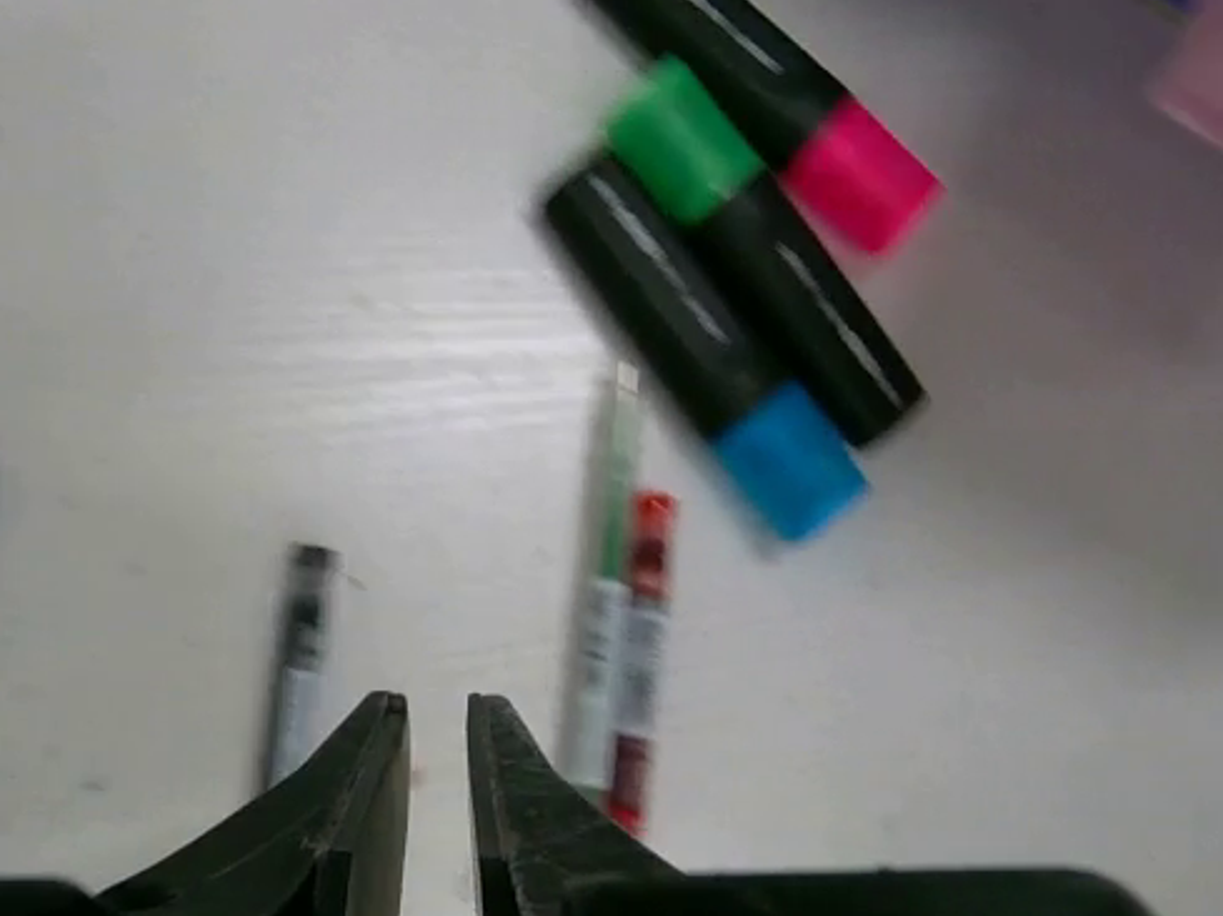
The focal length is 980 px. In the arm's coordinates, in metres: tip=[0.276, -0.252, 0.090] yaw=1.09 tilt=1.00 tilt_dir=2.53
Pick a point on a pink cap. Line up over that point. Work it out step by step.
Pink cap: pixel (854, 176)
Going straight down, the gripper lands at: (385, 707)
Offset right in the picture ≈ 0.113 m
Offset up in the picture ≈ 0.129 m
Picture right, in the arm's axes = (cos(yaw), sin(yaw)) = (cos(1.09), sin(1.09)) = (0.462, 0.887)
Picture up, in the arm's axes = (-sin(yaw), cos(yaw)) = (-0.887, 0.462)
Move = offset right × picture right + offset up × picture up = 0.113 × (0.462, 0.887) + 0.129 × (-0.887, 0.462) = (-0.062, 0.160) m
New position = tip + move = (0.276, -0.252) + (-0.062, 0.160) = (0.214, -0.092) m
Distance to move = √((-0.062)² + 0.160²) = 0.172 m
Already lined up (within 0.02 m)? 0.172 ≥ 0.02, so no
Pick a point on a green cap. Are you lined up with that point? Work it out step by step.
Green cap: pixel (671, 133)
Going straight down, the gripper lands at: (385, 707)
Offset right in the picture ≈ 0.066 m
Offset up in the picture ≈ 0.135 m
Picture right, in the arm's axes = (cos(yaw), sin(yaw)) = (cos(1.09), sin(1.09)) = (0.462, 0.887)
Picture up, in the arm's axes = (-sin(yaw), cos(yaw)) = (-0.887, 0.462)
Move = offset right × picture right + offset up × picture up = 0.066 × (0.462, 0.887) + 0.135 × (-0.887, 0.462) = (-0.089, 0.121) m
New position = tip + move = (0.276, -0.252) + (-0.089, 0.121) = (0.187, -0.131) m
Distance to move = √((-0.089)² + 0.121²) = 0.150 m
Lined up (within 0.02 m)? 0.150 ≥ 0.02, so no
